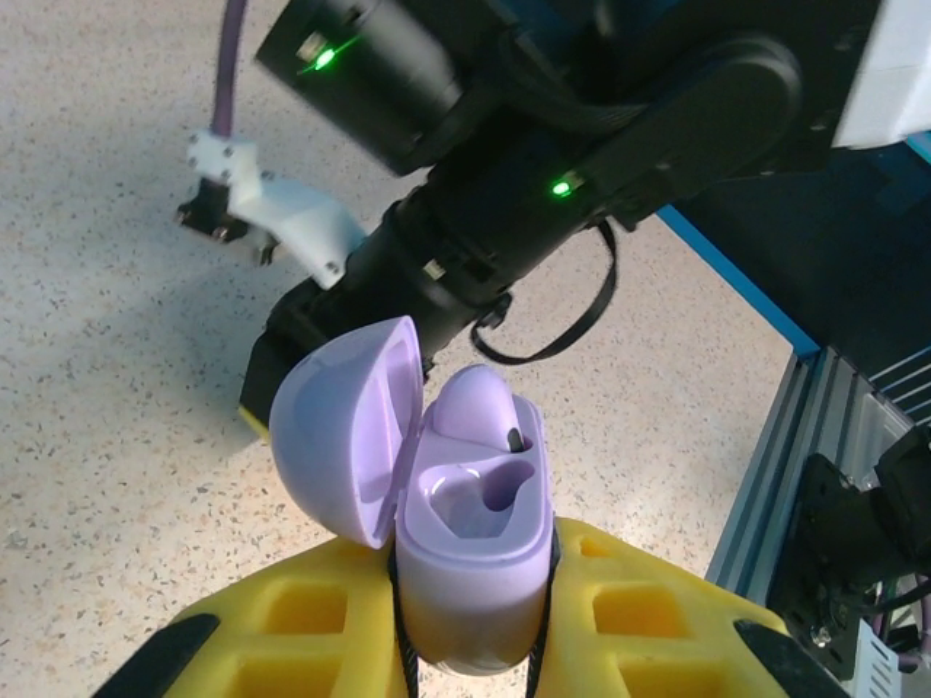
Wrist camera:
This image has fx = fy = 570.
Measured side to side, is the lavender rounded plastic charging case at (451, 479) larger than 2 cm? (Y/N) Y
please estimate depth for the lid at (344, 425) 6.6 cm
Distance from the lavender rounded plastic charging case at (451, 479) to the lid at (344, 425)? 1.9 cm
